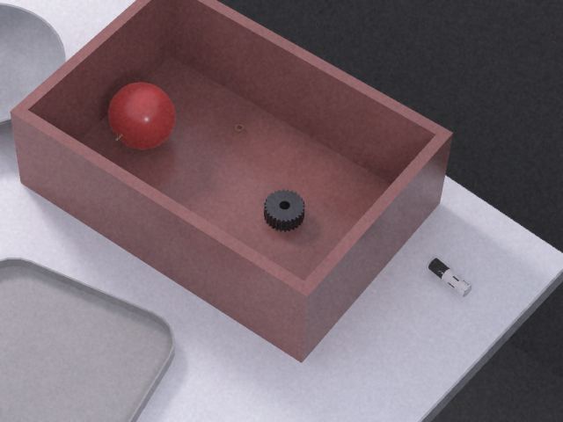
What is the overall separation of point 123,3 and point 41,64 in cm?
14.5

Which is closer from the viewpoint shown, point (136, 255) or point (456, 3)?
point (136, 255)

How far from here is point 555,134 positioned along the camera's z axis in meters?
2.145

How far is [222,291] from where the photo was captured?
5.378ft

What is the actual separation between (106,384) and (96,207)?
19.6 centimetres

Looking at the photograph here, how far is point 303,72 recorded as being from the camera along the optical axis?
1.740 m

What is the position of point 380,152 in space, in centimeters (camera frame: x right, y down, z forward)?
(10.8, -6.4, 175.0)

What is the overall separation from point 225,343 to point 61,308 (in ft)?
0.573

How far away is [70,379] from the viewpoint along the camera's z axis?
5.282 ft

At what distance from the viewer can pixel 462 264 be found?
5.635ft

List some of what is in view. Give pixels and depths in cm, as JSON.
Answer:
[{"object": "gear", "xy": [284, 210], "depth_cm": 172.5}]

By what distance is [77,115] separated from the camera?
176.5 centimetres

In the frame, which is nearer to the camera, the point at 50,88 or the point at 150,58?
the point at 50,88

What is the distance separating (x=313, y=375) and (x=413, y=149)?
0.269 m

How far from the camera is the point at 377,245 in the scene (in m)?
1.650

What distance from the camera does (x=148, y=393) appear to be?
5.215 feet

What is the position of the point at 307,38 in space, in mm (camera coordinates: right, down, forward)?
(39, -258, 2402)

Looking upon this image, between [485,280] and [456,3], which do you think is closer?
[485,280]
